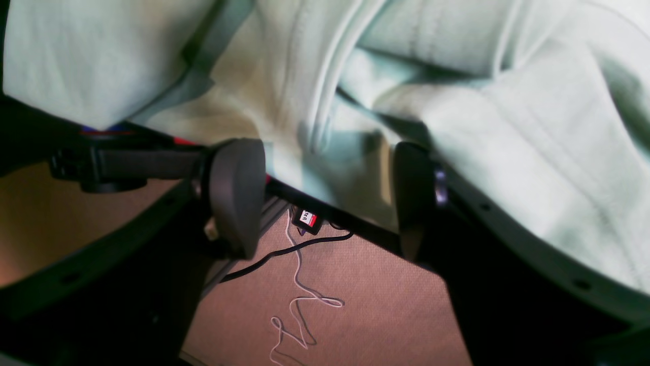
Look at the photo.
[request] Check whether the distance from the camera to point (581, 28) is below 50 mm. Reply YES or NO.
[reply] NO
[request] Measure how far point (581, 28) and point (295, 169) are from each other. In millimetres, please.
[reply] roughly 108 mm
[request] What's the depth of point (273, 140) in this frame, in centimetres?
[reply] roughly 11.2 cm
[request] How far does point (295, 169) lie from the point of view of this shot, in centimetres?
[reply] roughly 11.4 cm
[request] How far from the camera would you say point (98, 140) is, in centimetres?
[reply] roughly 11.9 cm
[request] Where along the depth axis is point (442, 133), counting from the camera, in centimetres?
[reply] roughly 8.5 cm
